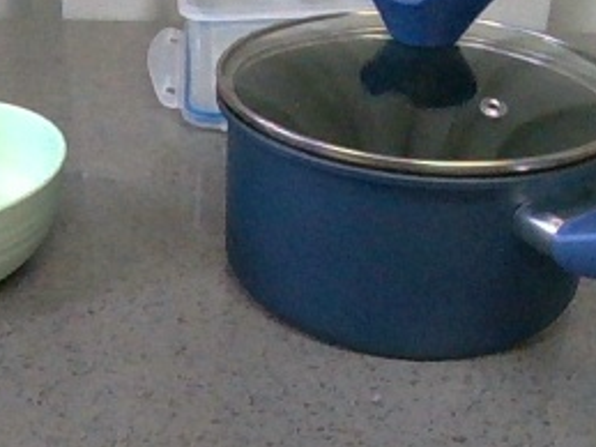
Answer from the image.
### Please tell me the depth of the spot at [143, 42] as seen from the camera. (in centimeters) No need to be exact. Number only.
69

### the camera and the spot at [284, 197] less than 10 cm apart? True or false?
False.

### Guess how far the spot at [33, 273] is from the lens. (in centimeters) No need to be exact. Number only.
41

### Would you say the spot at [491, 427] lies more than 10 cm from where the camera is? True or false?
True.

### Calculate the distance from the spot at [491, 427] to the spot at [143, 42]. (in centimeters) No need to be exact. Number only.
45

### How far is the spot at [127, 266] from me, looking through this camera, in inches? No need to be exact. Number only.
16

